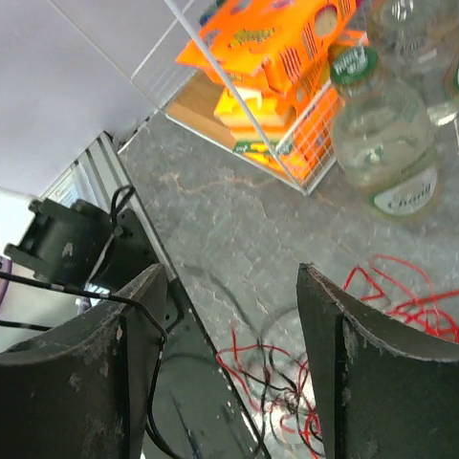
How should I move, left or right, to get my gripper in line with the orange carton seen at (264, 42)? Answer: Right.
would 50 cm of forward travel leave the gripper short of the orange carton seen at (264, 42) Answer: No.
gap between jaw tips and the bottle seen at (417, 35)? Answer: 22.6 cm.
